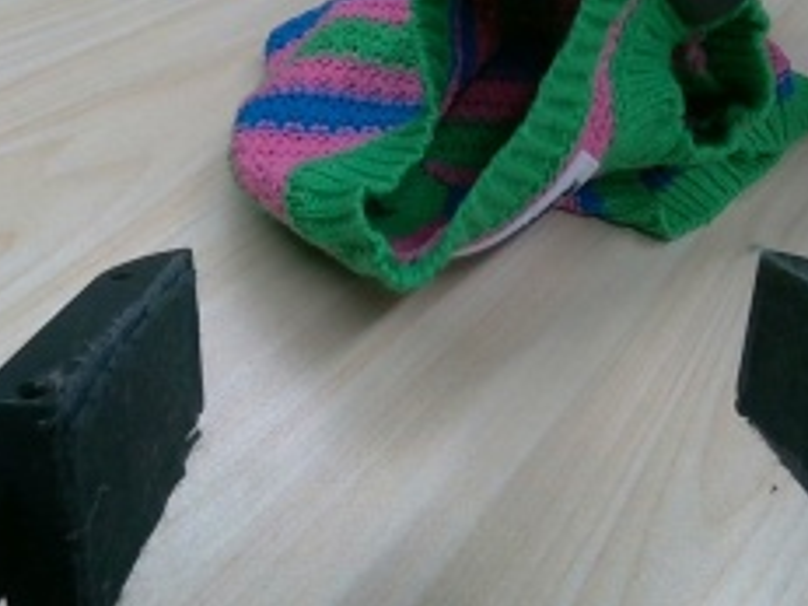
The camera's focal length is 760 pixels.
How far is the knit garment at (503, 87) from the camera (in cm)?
19.4
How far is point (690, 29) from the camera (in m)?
0.17
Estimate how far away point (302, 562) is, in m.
0.15
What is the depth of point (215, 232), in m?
0.20
